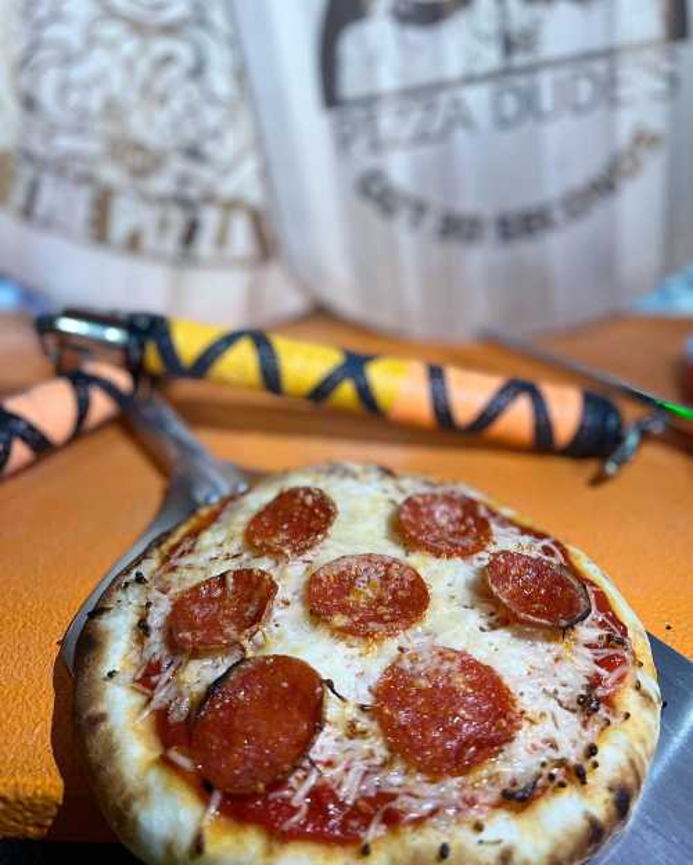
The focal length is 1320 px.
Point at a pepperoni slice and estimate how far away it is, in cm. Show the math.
Position in the image: (444, 710)
Edge pixels: (376, 689), (514, 732)
Span in pixels = √((514 - 376)² + (732 - 689)²) = 145 px
Physical span ≈ 4.6 cm
Distance = focal length × physical span / span in pixels = 1320 × 4.6 / 145 = 41.9 cm
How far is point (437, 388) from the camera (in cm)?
58.0
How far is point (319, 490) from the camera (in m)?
0.508
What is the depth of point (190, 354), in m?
0.582
